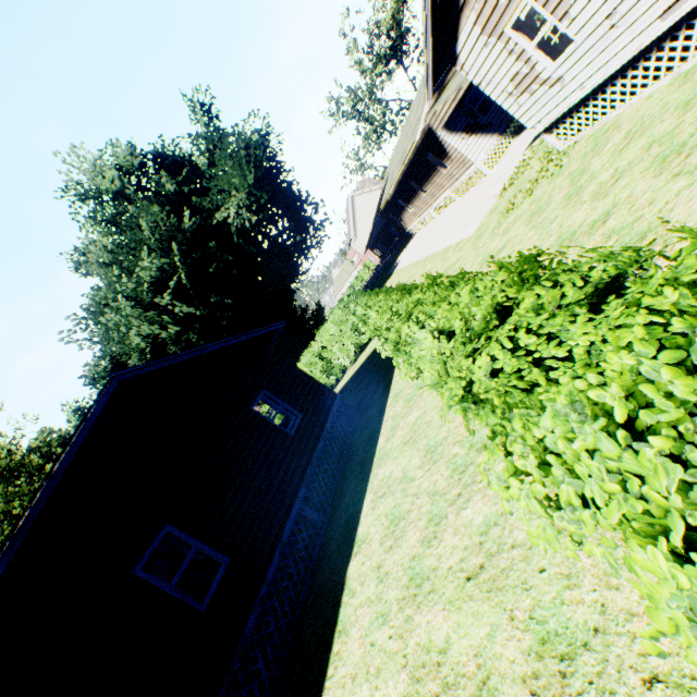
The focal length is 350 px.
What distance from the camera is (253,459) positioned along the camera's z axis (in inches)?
382

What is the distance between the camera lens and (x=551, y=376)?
6.10 feet

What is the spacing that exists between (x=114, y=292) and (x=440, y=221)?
23530mm

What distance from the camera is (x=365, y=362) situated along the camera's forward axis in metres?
19.0

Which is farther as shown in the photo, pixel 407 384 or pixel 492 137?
pixel 492 137

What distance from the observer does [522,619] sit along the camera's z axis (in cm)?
344

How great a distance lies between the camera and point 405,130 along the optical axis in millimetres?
26297

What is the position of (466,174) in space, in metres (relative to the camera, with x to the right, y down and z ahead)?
(6.93, -10.19, 20.45)

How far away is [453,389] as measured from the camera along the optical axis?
2.37 m

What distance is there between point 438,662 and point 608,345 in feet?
14.2

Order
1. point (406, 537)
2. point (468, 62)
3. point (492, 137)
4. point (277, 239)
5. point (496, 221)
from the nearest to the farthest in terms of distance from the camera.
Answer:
point (406, 537) < point (468, 62) < point (496, 221) < point (492, 137) < point (277, 239)

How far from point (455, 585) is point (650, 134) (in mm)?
8844

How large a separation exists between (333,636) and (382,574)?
1.48m

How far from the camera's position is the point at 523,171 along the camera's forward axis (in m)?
13.6

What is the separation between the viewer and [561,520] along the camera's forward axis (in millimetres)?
1378

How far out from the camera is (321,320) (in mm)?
38375

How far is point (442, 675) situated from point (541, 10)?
1219 centimetres

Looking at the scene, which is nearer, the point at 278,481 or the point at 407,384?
the point at 278,481

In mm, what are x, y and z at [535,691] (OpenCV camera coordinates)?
(1598, 2931, 2982)

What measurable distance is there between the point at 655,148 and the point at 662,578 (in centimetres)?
837

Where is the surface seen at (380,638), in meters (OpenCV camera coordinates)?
(0.46, 4.19, 5.04)

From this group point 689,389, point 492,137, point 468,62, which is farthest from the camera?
point 492,137

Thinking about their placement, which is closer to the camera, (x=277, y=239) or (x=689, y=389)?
(x=689, y=389)
